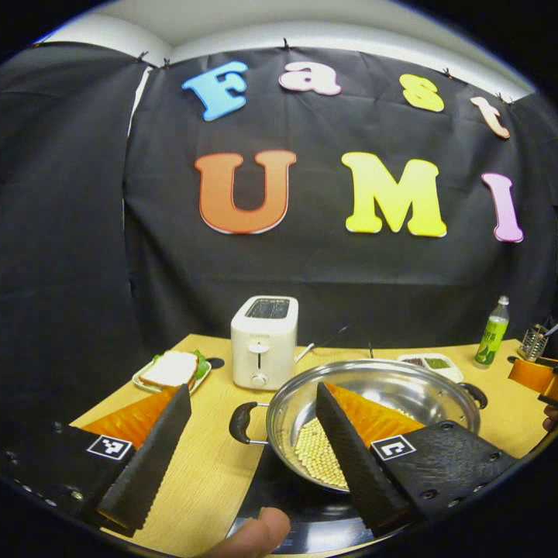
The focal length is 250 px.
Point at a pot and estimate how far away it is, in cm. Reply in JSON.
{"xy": [411, 390], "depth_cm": 29.0}
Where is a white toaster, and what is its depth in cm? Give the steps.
Position in the image: (263, 322)
Edges: (231, 341), (295, 344)
Apparent span = √((295 − 231)² + (344 − 341)²) = 64 px
True span ≈ 10.9 cm
Depth = focal length × true span ÷ apparent span = 250 × 10.9 ÷ 64 = 42.6 cm
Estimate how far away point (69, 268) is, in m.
0.549
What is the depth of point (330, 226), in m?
0.674
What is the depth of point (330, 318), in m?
0.702
